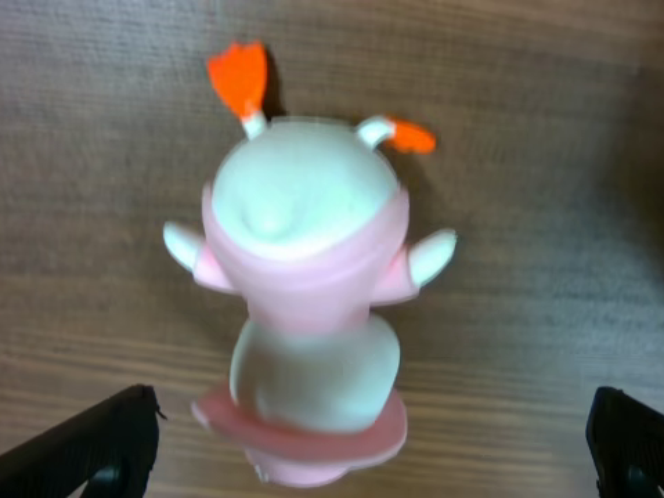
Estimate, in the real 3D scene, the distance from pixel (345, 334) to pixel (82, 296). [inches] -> roughly 3.9 inches
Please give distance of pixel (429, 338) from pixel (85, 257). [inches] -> roughly 4.9 inches
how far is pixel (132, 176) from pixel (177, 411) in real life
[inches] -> roughly 3.9 inches
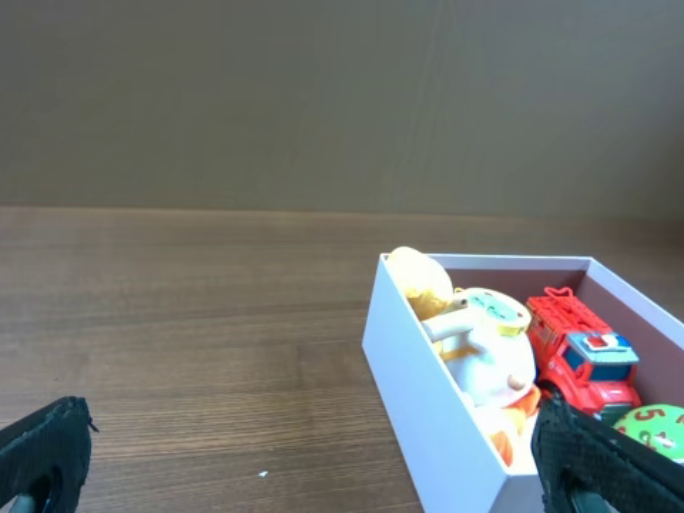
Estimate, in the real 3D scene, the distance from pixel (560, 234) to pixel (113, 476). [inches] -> roughly 25.2 inches
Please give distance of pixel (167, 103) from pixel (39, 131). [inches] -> roughly 5.8 inches
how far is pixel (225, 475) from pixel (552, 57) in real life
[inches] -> roughly 24.3 inches
